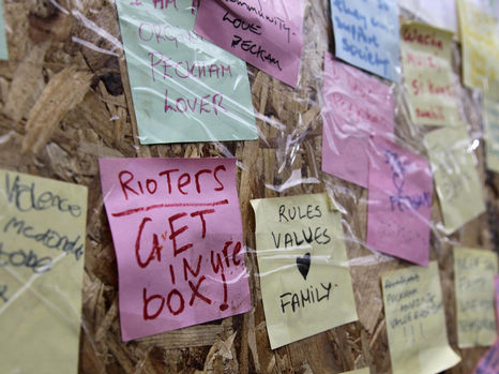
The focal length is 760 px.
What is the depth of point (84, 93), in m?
0.35
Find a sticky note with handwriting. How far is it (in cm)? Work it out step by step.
Pixel: (175, 242)
Edges: (164, 159), (185, 326)
Span in pixels = sqrt((185 - 164)**2 + (326 - 159)**2) = 168 px
Real span ~ 8.2 cm
Distance = focal length * real span / span in pixels = 760 * 8.2 / 168 = 37.1 cm
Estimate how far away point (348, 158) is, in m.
0.45
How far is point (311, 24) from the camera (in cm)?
44.1
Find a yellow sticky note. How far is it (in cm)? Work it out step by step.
Pixel: (302, 267)
Edges: (295, 196), (310, 335)
Span in pixels = sqrt((310 - 295)**2 + (335 - 196)**2) = 140 px
Real span ~ 7.7 cm
Distance = focal length * real span / span in pixels = 760 * 7.7 / 140 = 41.8 cm
